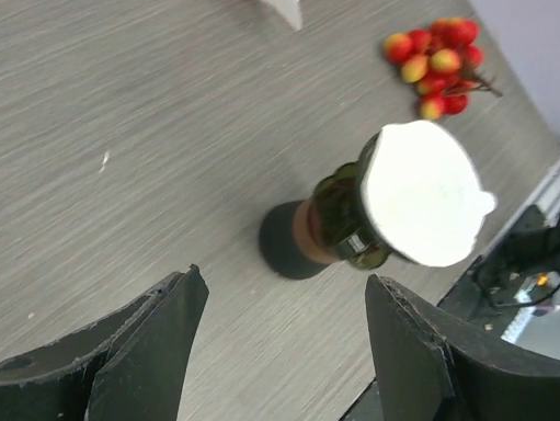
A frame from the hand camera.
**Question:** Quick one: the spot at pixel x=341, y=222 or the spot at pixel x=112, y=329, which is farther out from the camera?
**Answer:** The spot at pixel x=341, y=222

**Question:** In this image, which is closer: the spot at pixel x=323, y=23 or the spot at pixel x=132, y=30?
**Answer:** The spot at pixel x=132, y=30

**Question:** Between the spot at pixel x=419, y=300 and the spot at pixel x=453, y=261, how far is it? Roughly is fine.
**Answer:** 8 in

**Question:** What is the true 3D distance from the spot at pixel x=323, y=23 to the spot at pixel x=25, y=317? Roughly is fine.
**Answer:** 20 in

